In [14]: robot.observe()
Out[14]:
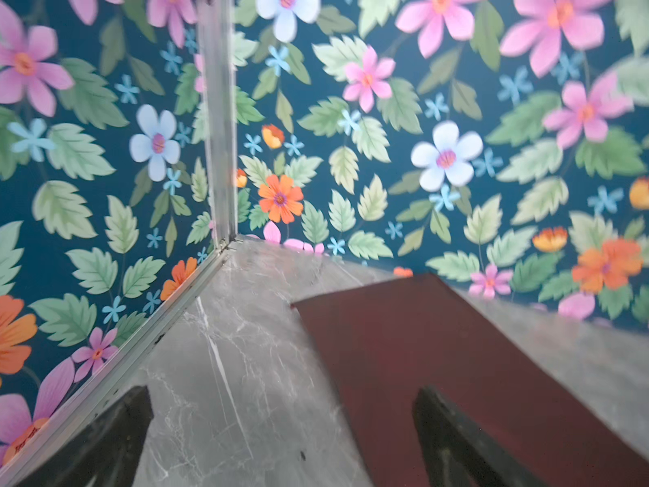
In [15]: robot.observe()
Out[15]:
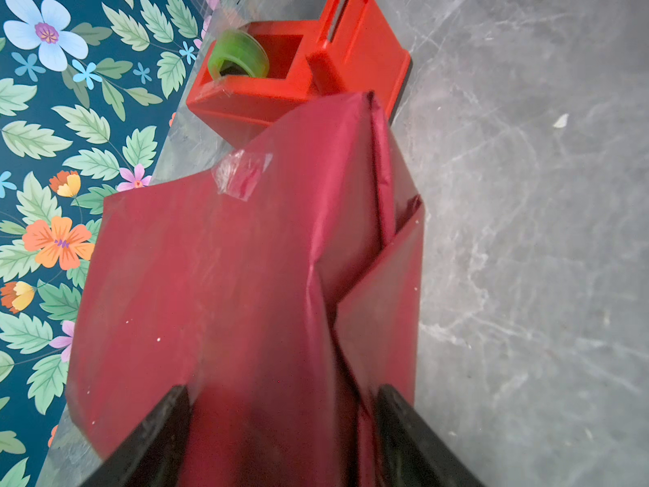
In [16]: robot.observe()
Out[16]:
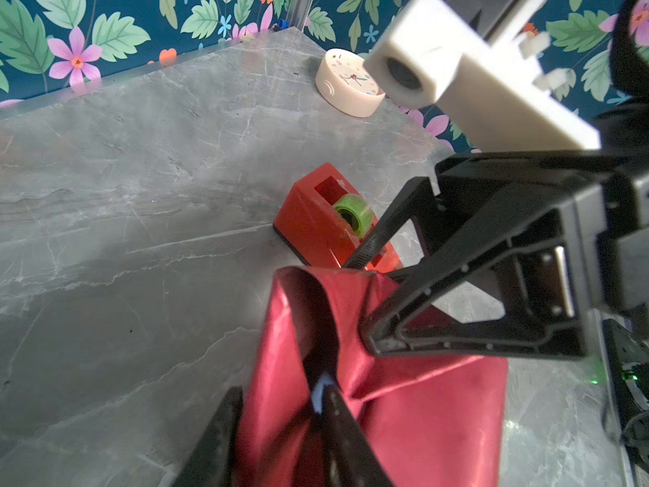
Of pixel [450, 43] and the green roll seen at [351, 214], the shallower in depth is pixel [450, 43].
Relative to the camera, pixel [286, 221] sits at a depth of 274 mm.
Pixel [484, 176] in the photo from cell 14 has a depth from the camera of 454 mm.
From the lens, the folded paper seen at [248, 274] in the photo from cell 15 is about 87 mm away.
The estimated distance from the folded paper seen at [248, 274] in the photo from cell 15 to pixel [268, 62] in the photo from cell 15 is 160 mm.
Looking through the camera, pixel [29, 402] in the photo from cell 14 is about 239 mm away.
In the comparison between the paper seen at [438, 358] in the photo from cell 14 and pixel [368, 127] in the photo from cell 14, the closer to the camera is the paper seen at [438, 358] in the photo from cell 14.
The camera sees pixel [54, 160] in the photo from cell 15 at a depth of 338 mm.
